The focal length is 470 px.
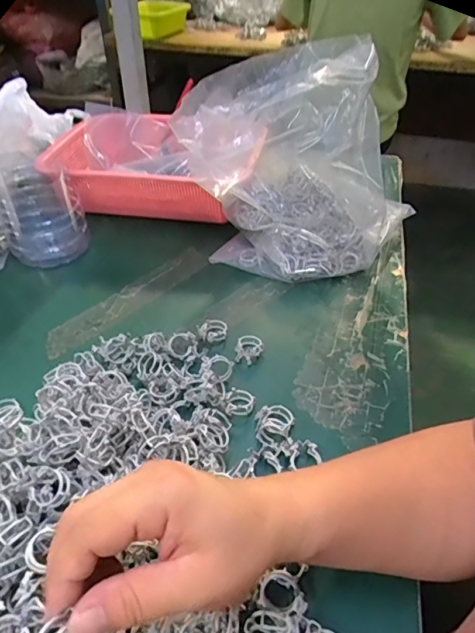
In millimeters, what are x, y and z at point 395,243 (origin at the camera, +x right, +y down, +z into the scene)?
(203, -94, 601)

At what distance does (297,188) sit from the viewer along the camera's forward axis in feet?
1.855

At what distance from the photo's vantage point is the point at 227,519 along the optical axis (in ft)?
0.693

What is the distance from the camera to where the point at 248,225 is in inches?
22.13

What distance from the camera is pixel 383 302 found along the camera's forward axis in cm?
51.8

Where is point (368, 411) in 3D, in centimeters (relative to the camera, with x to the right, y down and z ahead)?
(11.6, 8.4, 41.1)

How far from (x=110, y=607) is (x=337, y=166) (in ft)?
1.463

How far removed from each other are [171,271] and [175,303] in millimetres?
58

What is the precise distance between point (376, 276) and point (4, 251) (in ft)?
1.532

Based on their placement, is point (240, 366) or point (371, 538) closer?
point (371, 538)

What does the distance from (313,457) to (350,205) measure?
32.6 cm

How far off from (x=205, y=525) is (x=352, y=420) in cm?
22.8

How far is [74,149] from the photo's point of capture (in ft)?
2.260

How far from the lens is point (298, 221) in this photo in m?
0.547

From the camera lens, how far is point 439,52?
1.074 metres

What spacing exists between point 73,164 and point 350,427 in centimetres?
55.6

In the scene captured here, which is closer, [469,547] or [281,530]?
[281,530]

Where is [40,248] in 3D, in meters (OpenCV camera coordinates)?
(-0.251, -0.086, 0.594)

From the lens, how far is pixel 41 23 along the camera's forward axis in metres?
1.658

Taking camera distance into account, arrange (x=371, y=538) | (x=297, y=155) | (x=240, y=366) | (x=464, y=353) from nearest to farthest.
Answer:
(x=371, y=538)
(x=240, y=366)
(x=297, y=155)
(x=464, y=353)

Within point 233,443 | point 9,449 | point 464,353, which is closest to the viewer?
point 9,449

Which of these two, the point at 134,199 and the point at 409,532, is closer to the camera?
the point at 409,532

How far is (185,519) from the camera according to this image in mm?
206
